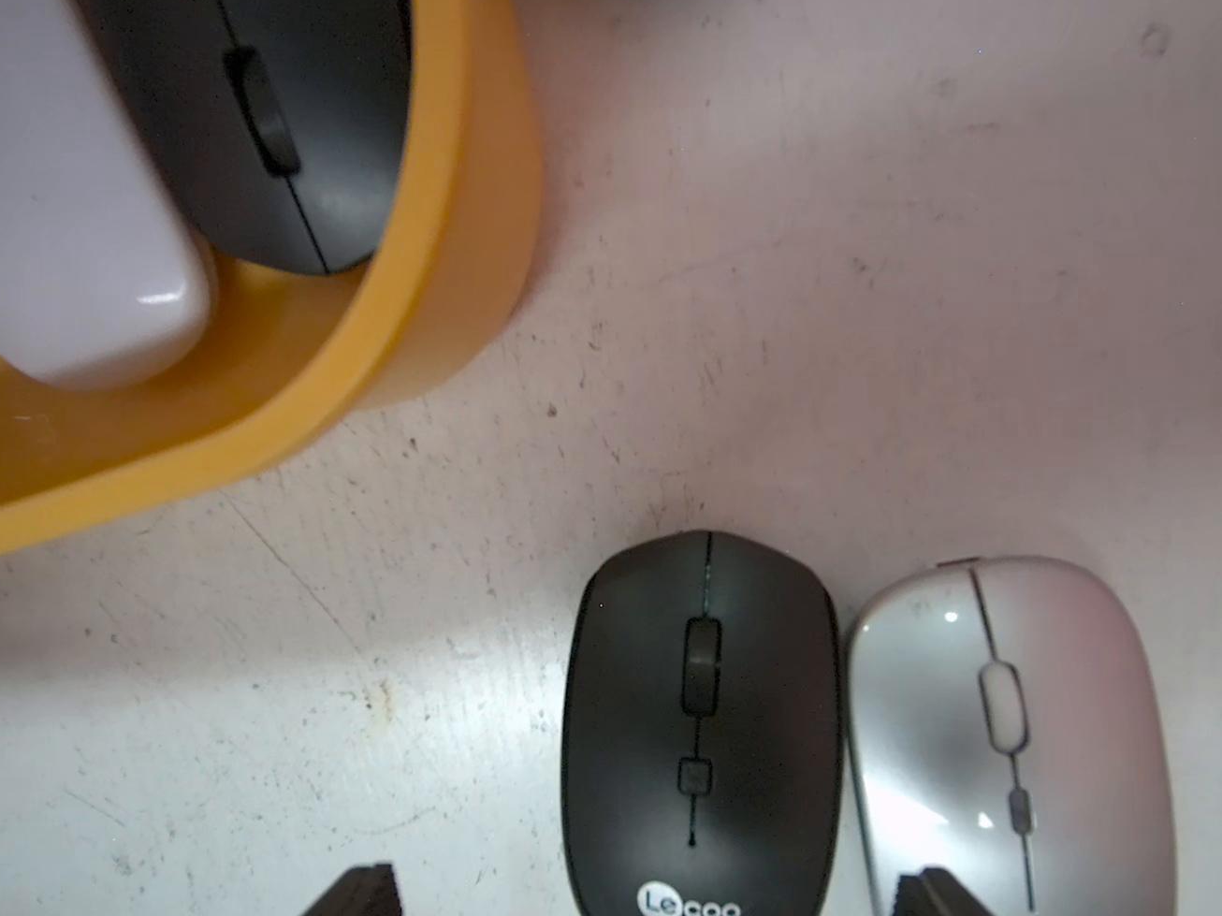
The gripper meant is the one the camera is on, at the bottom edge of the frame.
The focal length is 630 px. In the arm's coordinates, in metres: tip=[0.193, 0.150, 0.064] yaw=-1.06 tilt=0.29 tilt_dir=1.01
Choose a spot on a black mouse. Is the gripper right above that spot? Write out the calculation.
Black mouse: at (700, 745)
Where the gripper would land: (686, 786)
Error right in the picture ≈ 0.003 m
Error up in the picture ≈ 0.007 m
Picture right, in the arm's axes = (cos(yaw), sin(yaw)) = (cos(-1.06), sin(-1.06)) = (0.489, -0.872)
Picture up, in the arm's axes = (-sin(yaw), cos(yaw)) = (0.872, 0.489)
Move = error right × picture right + error up × picture up = 0.003 × (0.489, -0.872) + 0.007 × (0.872, 0.489) = (0.008, 0.001) m
Goal = tip + move = (0.193, 0.150) + (0.008, 0.001) = (0.201, 0.151) m
Length of the move = √(0.008² + 0.001²) = 0.008 m
Lined up (within 0.02 m)? 0.008 < 0.02, so yes
